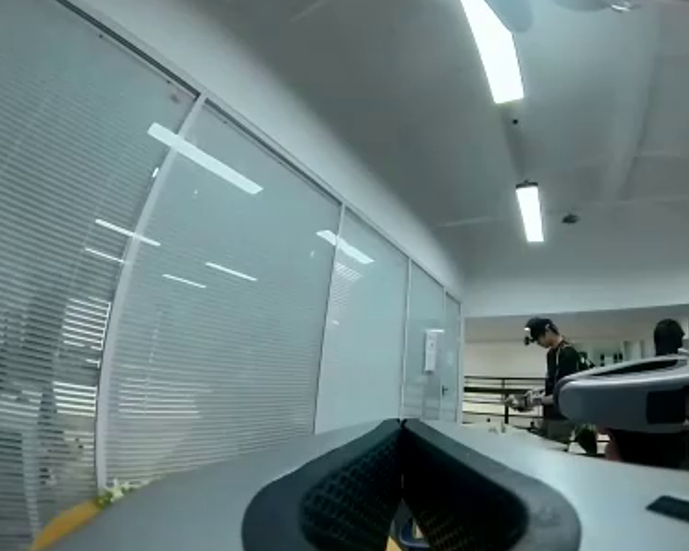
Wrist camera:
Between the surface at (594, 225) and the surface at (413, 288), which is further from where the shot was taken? surface at (594, 225)
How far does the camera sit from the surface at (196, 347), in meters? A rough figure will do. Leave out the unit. 1.2
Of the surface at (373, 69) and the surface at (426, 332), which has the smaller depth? surface at (373, 69)
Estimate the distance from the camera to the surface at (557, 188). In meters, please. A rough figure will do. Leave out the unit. 3.2
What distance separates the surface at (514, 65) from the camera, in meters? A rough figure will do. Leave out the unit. 1.3
